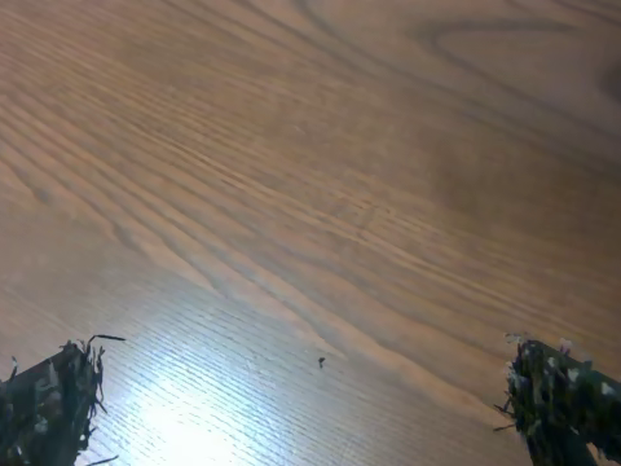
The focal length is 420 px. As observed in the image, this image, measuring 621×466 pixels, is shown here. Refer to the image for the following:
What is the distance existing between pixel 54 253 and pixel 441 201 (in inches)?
12.11

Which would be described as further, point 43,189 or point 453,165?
point 43,189

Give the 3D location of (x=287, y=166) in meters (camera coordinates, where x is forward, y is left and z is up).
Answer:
(0.320, 0.018, 0.051)

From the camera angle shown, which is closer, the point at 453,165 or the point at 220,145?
the point at 453,165

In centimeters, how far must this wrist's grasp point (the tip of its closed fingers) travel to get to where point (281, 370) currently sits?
22.2

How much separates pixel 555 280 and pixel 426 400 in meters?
0.121

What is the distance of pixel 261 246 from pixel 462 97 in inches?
7.26

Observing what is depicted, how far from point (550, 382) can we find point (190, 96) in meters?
0.323

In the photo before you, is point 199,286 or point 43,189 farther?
point 43,189

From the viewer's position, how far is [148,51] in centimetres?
34.3

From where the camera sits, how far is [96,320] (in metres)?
0.324

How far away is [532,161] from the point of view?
0.302 metres

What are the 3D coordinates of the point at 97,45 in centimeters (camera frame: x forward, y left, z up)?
(34.8, 18.2, 16.0)

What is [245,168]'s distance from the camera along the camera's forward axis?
1.063 ft

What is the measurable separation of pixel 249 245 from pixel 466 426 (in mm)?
198

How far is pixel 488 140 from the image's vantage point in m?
0.307

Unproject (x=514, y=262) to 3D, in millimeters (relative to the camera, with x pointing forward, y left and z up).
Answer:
(297, -141, -20)

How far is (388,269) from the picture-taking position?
1.001 ft

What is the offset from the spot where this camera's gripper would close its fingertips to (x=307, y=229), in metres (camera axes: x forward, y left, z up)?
(0.219, -0.002, 0.037)

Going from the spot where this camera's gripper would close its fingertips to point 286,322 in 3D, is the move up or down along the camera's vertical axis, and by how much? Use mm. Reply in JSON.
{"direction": "down", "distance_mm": 32}

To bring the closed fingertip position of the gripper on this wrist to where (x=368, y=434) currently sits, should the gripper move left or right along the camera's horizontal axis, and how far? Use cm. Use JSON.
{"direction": "right", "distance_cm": 4.4}

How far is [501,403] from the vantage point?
28.8 cm

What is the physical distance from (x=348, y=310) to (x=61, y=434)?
23.6 centimetres

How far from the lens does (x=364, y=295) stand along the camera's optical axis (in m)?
0.305

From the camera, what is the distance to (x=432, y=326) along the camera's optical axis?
298 mm
